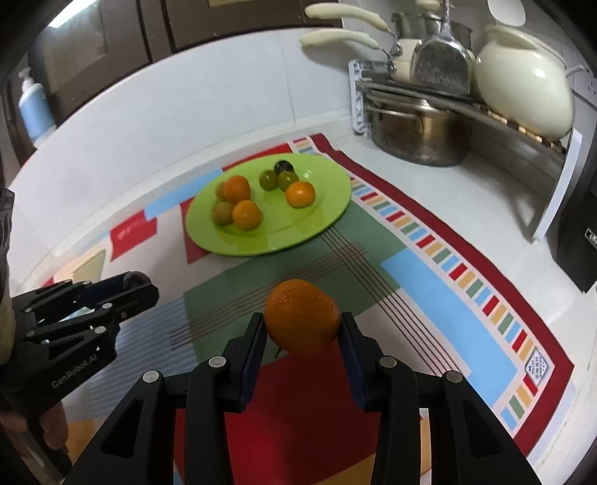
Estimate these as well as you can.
- the orange at (301,315) grasp width (meters): 0.038
